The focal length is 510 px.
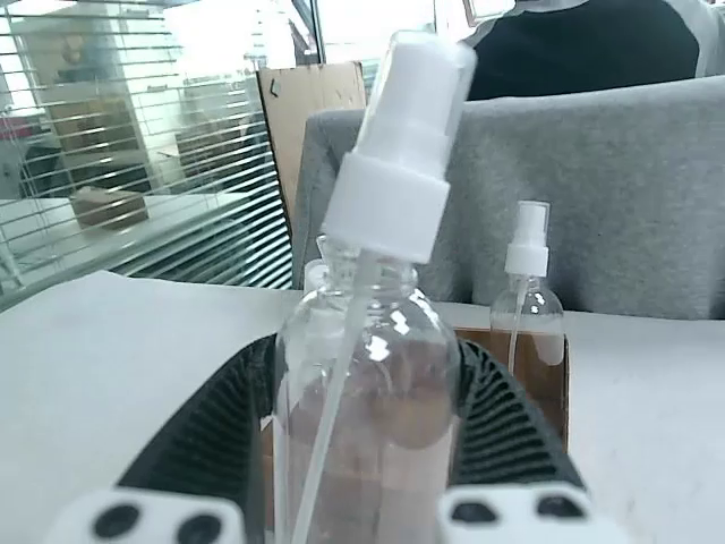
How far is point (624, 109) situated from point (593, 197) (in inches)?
3.01

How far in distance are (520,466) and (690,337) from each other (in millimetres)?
425

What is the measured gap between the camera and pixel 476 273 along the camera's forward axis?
51.9cm

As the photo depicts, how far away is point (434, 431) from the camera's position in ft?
0.380

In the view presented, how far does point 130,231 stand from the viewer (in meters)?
0.919

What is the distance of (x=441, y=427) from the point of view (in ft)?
0.383

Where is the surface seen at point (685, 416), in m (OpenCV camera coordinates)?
(0.212, 0.097, 0.346)

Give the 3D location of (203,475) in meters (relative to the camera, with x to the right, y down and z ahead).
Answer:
(-0.028, 0.033, 0.084)

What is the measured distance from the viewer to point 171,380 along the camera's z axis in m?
0.436

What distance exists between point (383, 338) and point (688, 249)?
41.8 centimetres

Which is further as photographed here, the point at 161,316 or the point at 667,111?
the point at 161,316

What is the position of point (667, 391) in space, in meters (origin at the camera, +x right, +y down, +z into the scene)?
(0.215, 0.087, 0.373)

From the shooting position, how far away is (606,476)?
0.305m

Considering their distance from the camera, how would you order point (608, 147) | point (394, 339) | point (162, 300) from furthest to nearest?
point (162, 300)
point (608, 147)
point (394, 339)

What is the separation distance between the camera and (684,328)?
0.448 meters

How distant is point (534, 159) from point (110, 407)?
1.340 feet

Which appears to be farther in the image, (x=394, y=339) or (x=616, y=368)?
(x=616, y=368)

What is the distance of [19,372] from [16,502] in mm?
199

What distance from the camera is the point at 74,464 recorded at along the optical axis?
13.69 inches

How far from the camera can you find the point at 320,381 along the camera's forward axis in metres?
0.111

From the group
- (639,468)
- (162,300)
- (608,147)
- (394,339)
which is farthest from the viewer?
(162,300)

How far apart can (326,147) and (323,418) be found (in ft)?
1.488

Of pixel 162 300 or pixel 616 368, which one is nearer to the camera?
pixel 616 368
